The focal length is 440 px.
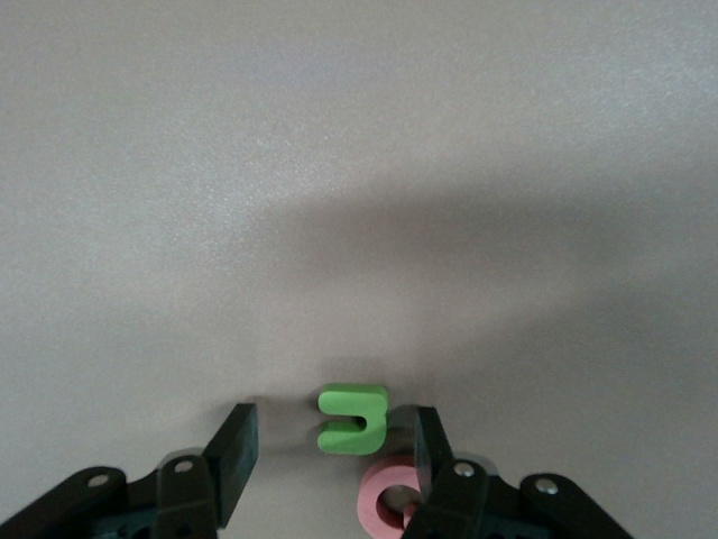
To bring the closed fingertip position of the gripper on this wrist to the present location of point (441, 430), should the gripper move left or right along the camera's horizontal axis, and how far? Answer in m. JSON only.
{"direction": "right", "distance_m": 0.035}

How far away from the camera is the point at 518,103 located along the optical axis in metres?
0.14

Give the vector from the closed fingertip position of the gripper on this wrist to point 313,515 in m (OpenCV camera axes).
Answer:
(-0.009, 0.031, 0.002)

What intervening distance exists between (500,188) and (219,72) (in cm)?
10.2

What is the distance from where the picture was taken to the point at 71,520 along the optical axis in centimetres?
9.2

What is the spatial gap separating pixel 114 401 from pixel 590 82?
20.2 centimetres

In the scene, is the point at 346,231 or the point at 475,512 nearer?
the point at 475,512

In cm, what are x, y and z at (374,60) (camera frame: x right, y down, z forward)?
(0.4, -7.0, 14.1)

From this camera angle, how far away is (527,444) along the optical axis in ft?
0.52

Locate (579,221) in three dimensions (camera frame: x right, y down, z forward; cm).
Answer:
(7.4, -1.8, 14.7)

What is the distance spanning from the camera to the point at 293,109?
0.14m

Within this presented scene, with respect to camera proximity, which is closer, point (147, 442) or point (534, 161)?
point (534, 161)

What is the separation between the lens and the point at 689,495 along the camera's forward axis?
0.16 metres

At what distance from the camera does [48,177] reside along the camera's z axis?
0.15 m

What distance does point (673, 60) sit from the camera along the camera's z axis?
138 millimetres

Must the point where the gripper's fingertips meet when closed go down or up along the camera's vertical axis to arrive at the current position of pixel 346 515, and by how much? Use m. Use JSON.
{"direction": "down", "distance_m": 0.031}

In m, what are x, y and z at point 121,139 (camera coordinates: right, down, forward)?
(-0.083, -0.046, 0.148)

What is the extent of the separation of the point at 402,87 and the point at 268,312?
89mm

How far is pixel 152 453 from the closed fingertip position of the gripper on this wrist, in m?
0.07

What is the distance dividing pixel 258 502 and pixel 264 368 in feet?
0.18

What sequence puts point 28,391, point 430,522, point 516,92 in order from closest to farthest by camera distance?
1. point 430,522
2. point 516,92
3. point 28,391

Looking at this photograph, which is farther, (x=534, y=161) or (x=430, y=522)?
(x=534, y=161)

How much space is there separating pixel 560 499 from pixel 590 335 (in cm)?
7.0

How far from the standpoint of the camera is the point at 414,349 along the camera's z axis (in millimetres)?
155

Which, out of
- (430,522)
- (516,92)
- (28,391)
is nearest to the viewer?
(430,522)

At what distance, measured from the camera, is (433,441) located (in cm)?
13.1

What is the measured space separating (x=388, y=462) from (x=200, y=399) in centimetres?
7.4
